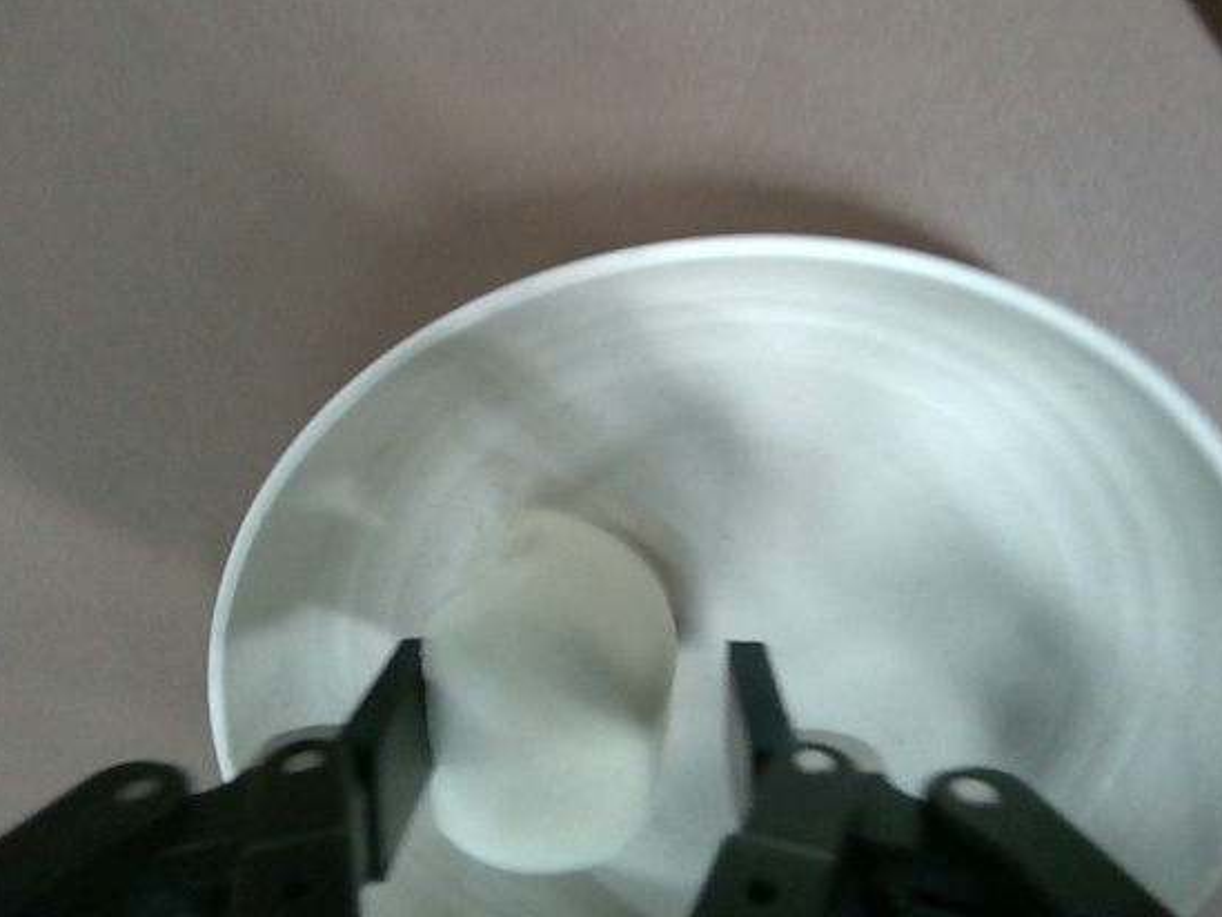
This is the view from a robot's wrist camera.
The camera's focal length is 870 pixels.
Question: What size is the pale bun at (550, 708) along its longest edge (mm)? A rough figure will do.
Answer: 61

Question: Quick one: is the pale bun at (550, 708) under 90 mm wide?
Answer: Yep.

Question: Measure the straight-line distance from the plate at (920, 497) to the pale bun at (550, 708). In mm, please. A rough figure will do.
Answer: 78

